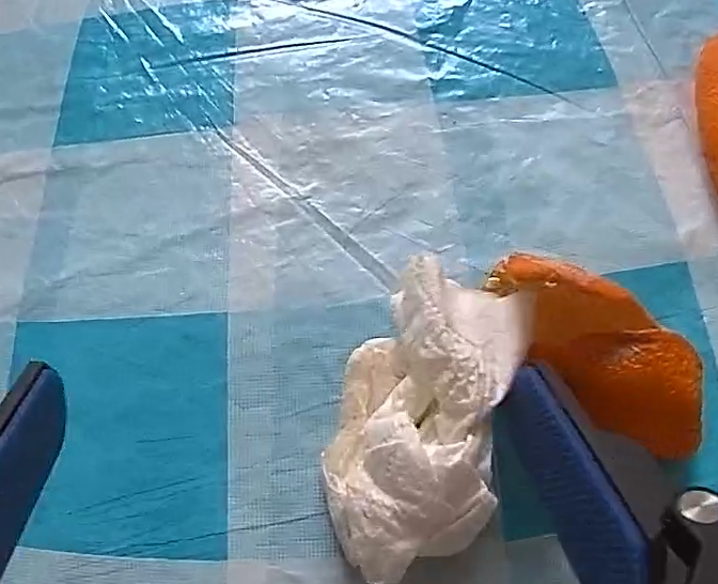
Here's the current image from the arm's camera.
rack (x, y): no rack in view
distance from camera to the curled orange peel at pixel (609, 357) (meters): 0.12
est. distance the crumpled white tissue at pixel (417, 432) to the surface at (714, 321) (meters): 0.08
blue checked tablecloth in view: yes
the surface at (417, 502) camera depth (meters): 0.11
